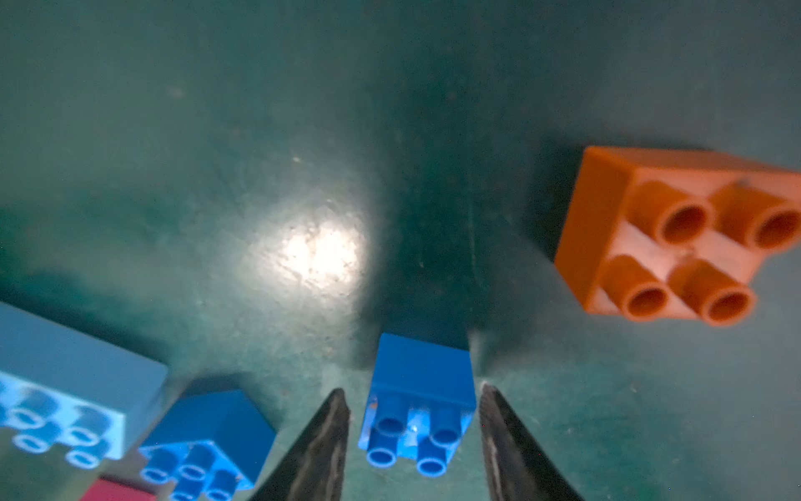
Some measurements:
> Relative to the photo, should the blue square brick located at 421,401 be pushed down or up so it arrives at the orange brick located at 677,223?
A. down B. up
B
> Is the blue square brick located at 421,401 narrow enough to go between the gripper's fingers at their full opening of 1 cm?
A. Yes B. No
B
> To get the orange brick located at 677,223 onto the light blue brick located at 79,388, is the required image direction down or up?
A. up B. down
B
> relative to the light blue brick located at 79,388, is the blue square brick located at 421,401 left or right in the picture?
A. left B. right
B
> To put the light blue brick located at 79,388 where the orange brick located at 677,223 is, should it go right or left in the photo?
A. right B. left
A
> How does the light blue brick located at 79,388 compare with the orange brick located at 677,223 in distance from the camera? Choose farther or closer.
A. farther B. closer
A
